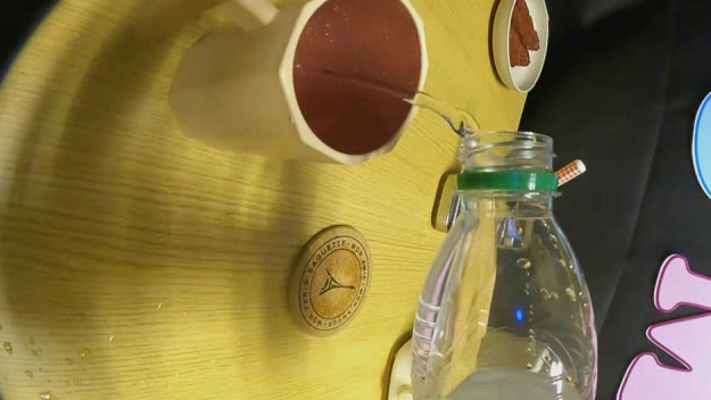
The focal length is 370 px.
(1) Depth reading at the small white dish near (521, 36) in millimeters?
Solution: 508
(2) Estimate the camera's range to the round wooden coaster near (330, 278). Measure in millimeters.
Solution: 279
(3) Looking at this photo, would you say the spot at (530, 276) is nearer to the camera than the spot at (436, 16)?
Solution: yes
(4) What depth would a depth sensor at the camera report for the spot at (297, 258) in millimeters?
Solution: 263
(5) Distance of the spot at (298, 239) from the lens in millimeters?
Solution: 266
